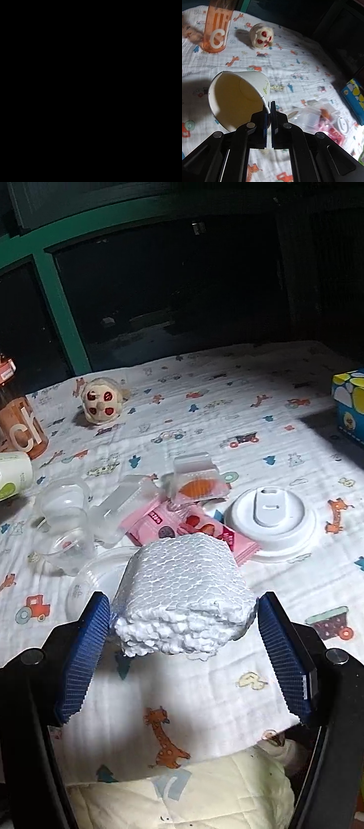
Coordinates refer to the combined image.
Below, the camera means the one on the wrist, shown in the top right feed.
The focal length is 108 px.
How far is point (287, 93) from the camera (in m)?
0.289
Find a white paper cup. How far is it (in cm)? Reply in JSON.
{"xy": [237, 98], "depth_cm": 15.7}
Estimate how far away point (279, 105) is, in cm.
25.0
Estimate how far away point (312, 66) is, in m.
0.463
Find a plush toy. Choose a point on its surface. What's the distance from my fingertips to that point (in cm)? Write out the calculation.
Where the fingertips would meet: at (269, 105), depth ≈ 13.1 cm
Plush toy: at (262, 37), depth ≈ 33.0 cm
Ahead = object depth - fingertip depth = 33.0 - 13.1 = 19.9 cm
Right of the fingertips ≈ -2.4 cm
Down from the fingertips ≈ -16.4 cm
Distance = √(ahead² + right² + down²) = √(19.9² + (-2.4)² + (-16.4)²) = 25.9 cm
